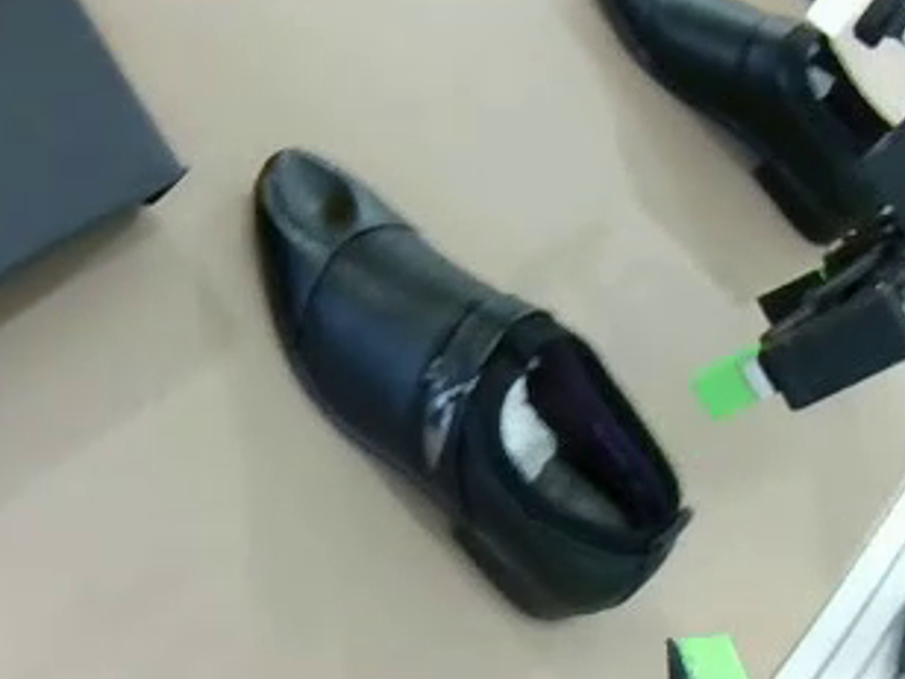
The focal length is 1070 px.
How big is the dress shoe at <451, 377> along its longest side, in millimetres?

265

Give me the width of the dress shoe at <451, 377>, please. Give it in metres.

0.098

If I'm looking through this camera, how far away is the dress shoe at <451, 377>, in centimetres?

46.1

